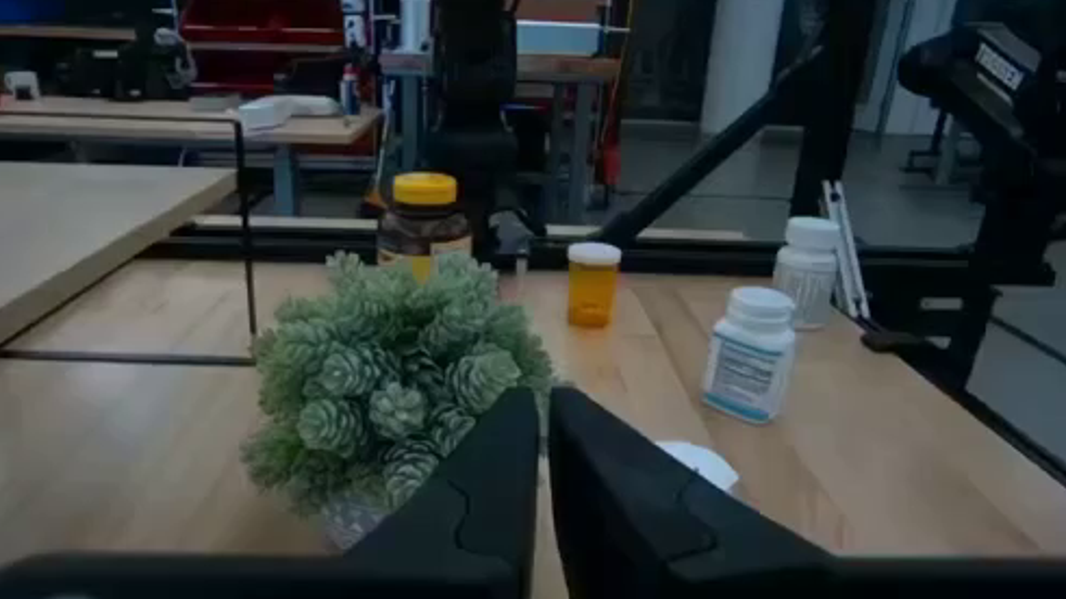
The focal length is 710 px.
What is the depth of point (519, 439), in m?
0.09
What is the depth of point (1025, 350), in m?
2.85
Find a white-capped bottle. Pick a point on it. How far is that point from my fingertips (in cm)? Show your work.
Where the fingertips would meet: at (551, 427), depth ≈ 11.0 cm
White-capped bottle: at (754, 337), depth ≈ 46.0 cm
Forward = object depth − fingertip depth = 46.0 − 11.0 = 35.0 cm
Right of the fingertips ≈ 16.6 cm
Down from the fingertips ≈ 0.3 cm
Total distance = √(forward² + right² + down²) = √(35.0² + 16.6² + 0.3²) = 38.7 cm
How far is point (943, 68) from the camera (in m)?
0.81
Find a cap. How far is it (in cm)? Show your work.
Location: (422, 187)
Edge pixels: (394, 188), (457, 188)
Size in pixels = 457 − 394 = 63 px
True size ≈ 4.6 cm
Depth = focal length × true size ÷ size in pixels = 710 × 4.6 ÷ 63 = 51.8 cm
